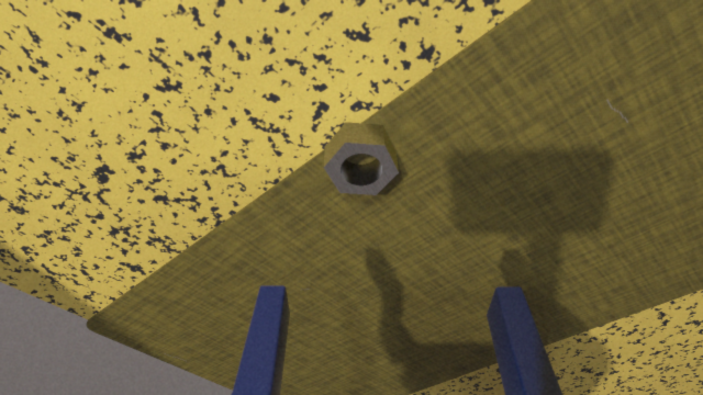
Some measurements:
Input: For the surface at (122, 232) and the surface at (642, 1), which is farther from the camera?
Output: the surface at (122, 232)
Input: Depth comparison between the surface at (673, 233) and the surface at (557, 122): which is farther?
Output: the surface at (673, 233)
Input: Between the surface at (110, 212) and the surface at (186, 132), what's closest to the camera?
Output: the surface at (186, 132)
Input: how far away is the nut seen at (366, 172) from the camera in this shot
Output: 19cm
